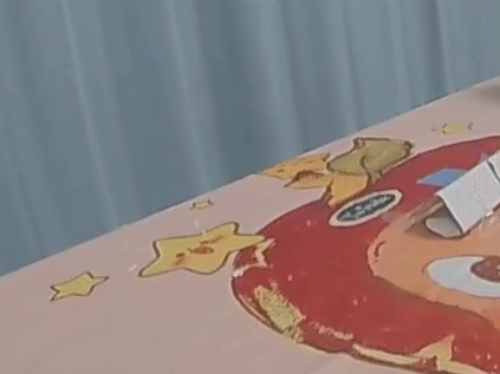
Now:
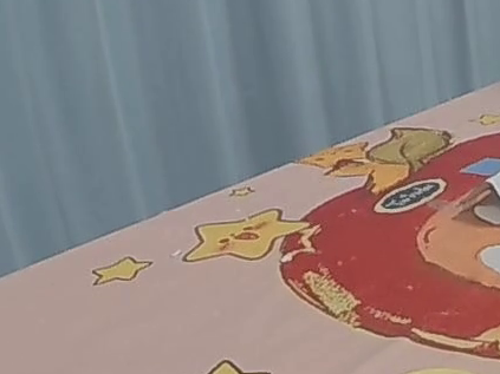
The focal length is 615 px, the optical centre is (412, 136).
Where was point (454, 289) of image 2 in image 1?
[398, 304]
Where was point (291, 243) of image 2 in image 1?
[244, 257]
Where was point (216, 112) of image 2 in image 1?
[186, 121]
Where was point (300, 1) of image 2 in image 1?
[270, 9]
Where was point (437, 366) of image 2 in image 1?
out of view
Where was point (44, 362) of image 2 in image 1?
out of view
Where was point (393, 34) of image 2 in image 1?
[364, 41]
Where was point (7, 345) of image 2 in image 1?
out of view
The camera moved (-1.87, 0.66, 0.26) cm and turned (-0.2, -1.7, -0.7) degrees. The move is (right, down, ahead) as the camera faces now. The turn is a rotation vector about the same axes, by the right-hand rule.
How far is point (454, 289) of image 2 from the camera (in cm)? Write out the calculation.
Match in image 1: (398, 304)
Lens distortion: small
With the camera's turn undone = (398, 304) rotated by (0.2, 1.7, 0.7) degrees = (414, 302)
Parallax in x = 414 - 454 = -40 px
Pixels from centre = 414 - 412 = 2 px
Depth = (focal length * move right - pixels from centre * move ahead) / parallax = (615 * (-1.87) - 2 * 0.26) / (-40) = (-1150.05 - 0.52) / (-40) = -1150.57 / (-40) = 28.8 cm
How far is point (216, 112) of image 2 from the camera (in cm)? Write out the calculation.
Match in image 1: (186, 121)
Lens distortion: too large to triangulate
Depth ≈ 95.8 cm
